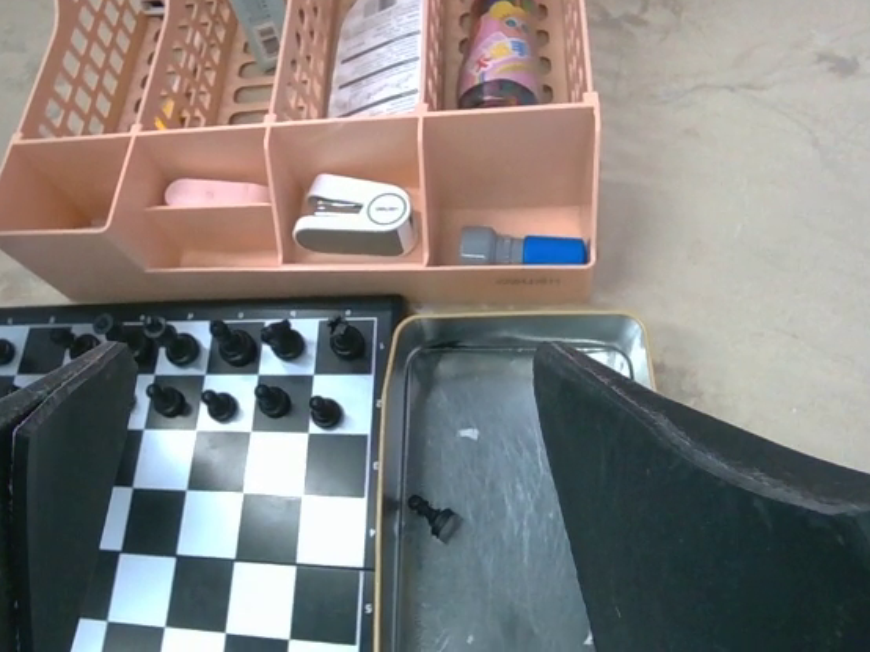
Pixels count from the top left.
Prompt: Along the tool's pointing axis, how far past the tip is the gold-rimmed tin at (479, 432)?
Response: Approx. 7.6 centimetres.

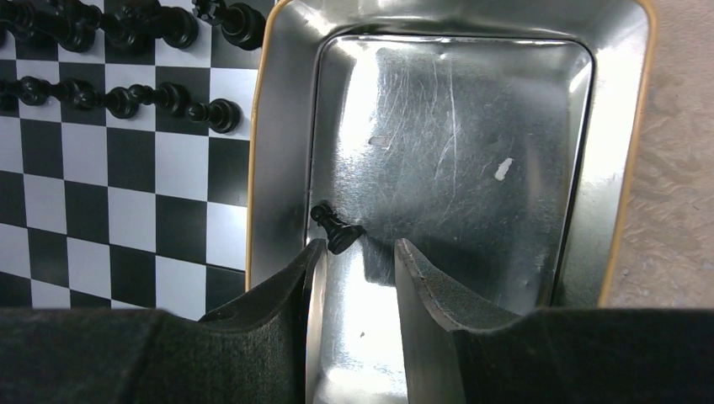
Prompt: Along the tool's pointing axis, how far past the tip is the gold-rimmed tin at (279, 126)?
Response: Approx. 3.6 centimetres.

